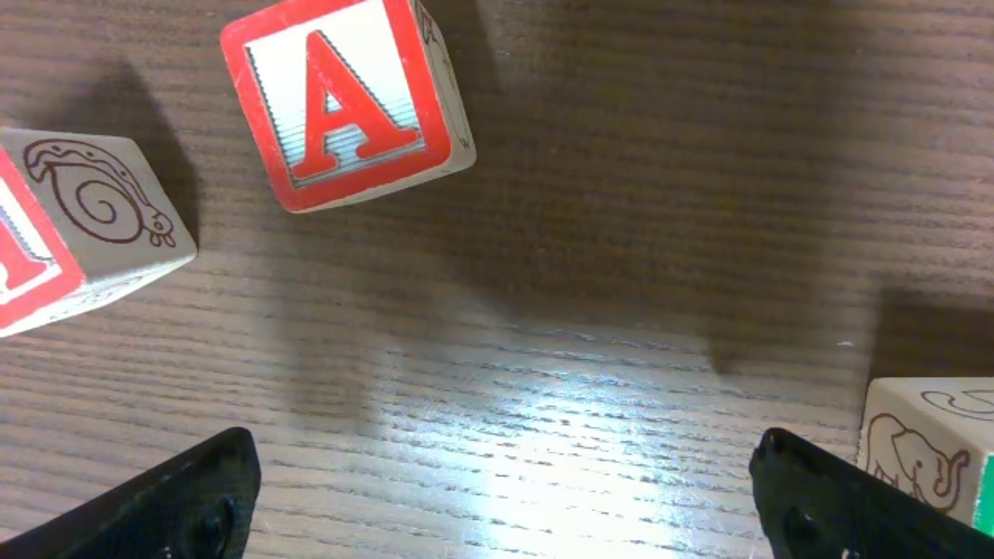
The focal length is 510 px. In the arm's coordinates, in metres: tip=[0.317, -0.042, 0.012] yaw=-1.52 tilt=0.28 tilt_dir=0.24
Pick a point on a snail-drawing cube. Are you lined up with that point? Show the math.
Snail-drawing cube: pixel (92, 202)
Going straight down, the gripper lands at: (501, 406)
Error right in the picture ≈ -0.077 m
Error up in the picture ≈ 0.047 m
Picture right, in the arm's axes = (cos(yaw), sin(yaw)) = (cos(-1.52), sin(-1.52)) = (0.051, -0.999)
Picture up, in the arm's axes = (-sin(yaw), cos(yaw)) = (0.999, 0.051)
Move = error right · picture right + error up · picture up = -0.077 · (0.051, -0.999) + 0.047 · (0.999, 0.051) = (0.043, 0.079) m
Target = tip + move = (0.317, -0.042) + (0.043, 0.079) = (0.360, 0.037) m
Distance to move = √(0.043² + 0.079²) = 0.090 m
Lined up (within 0.02 m)? 0.090 ≥ 0.02, so no
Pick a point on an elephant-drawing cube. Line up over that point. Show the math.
Elephant-drawing cube: pixel (931, 452)
Going straight down, the gripper lands at: (501, 406)
Error right in the picture ≈ 0.078 m
Error up in the picture ≈ 0.004 m
Picture right, in the arm's axes = (cos(yaw), sin(yaw)) = (cos(-1.52), sin(-1.52)) = (0.051, -0.999)
Picture up, in the arm's axes = (-sin(yaw), cos(yaw)) = (0.999, 0.051)
Move = error right · picture right + error up · picture up = 0.078 · (0.051, -0.999) + 0.004 · (0.999, 0.051) = (0.008, -0.078) m
Target = tip + move = (0.317, -0.042) + (0.008, -0.078) = (0.325, -0.120) m
Distance to move = √(0.008² + (-0.078)²) = 0.078 m
Lined up already (within 0.02 m)? 0.078 ≥ 0.02, so no
